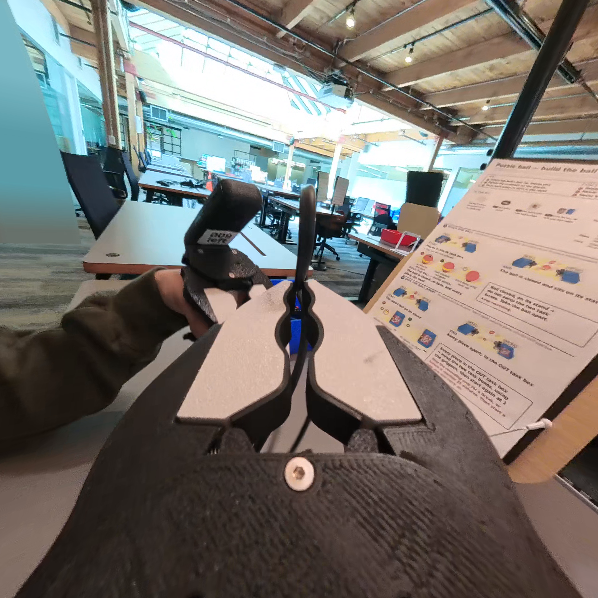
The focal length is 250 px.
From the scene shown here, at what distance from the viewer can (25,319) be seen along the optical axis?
5.123ft

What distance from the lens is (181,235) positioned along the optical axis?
112.6cm

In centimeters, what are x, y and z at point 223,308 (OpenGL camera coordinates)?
(-7.0, -0.9, -23.3)

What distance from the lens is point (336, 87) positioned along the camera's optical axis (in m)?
4.506

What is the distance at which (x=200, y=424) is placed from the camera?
6.3cm

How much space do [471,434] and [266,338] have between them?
6.3 centimetres

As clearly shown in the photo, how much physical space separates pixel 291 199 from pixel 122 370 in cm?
464.4

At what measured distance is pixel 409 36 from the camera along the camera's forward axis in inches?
154.87

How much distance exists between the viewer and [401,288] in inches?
19.13

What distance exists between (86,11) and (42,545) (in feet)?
22.489

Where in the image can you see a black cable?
[307, 207]

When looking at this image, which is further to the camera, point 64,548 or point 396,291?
point 396,291

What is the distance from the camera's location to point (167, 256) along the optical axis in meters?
0.855

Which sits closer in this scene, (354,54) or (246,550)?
(246,550)

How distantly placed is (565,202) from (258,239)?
45.52 inches

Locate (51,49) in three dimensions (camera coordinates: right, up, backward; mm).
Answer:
(-4164, 4205, -4221)

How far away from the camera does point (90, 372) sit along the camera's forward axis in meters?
0.273

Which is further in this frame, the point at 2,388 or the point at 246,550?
the point at 2,388
